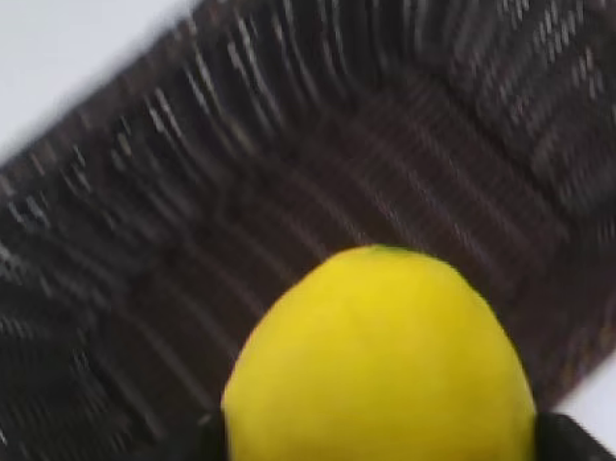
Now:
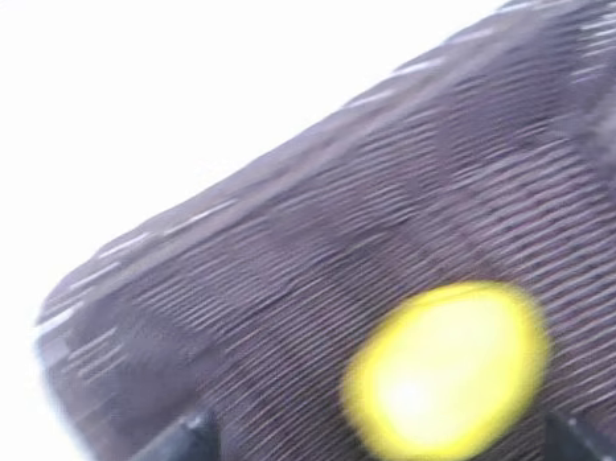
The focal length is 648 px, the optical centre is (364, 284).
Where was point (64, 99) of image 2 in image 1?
out of view
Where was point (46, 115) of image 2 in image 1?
out of view
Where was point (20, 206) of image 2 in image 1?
out of view
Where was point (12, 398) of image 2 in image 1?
out of view
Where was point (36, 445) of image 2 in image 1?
out of view
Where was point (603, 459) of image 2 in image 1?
on the gripper
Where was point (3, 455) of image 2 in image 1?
out of view
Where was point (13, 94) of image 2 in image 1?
out of view
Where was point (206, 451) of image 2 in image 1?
on the gripper
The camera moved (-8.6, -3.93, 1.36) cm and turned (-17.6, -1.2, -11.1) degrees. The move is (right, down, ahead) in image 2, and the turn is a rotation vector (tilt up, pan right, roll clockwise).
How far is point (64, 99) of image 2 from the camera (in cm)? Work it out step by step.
Match in image 1: out of view, so can't triangulate
Estimated depth: about 33.0 cm
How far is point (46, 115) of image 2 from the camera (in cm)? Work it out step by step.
Match in image 1: out of view, so can't triangulate
Estimated depth: about 32.9 cm
